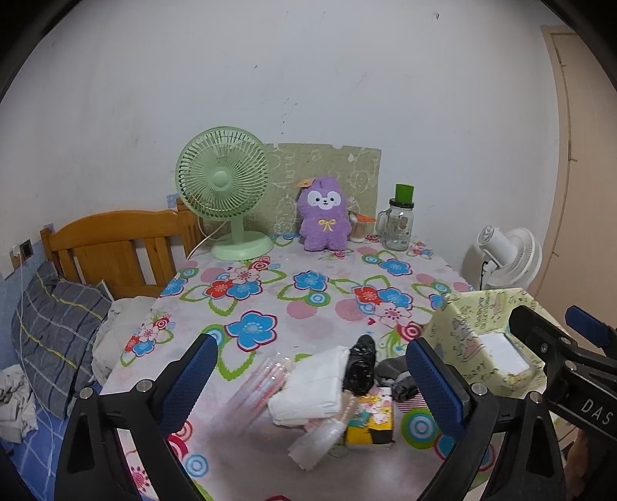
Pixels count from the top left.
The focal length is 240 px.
the fluffy purple plush toy located at (322, 204)_width:
5 in
closer to camera (the green cap located at (403, 195) vs the white cloth located at (309, 394)):
the white cloth
real distance the mint-green plastic desk fan located at (221, 169) to the fluffy purple plush toy located at (322, 204):
11 in
